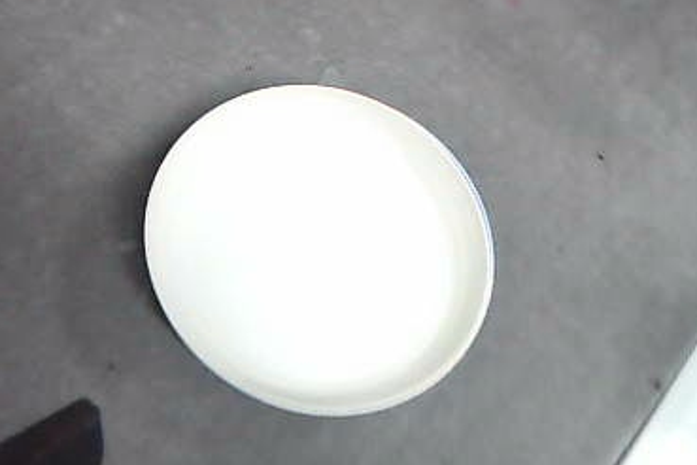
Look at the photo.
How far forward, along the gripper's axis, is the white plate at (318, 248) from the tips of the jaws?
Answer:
37 centimeters
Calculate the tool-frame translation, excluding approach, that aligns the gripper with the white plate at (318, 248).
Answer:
6 centimeters to the left, 13 centimeters down
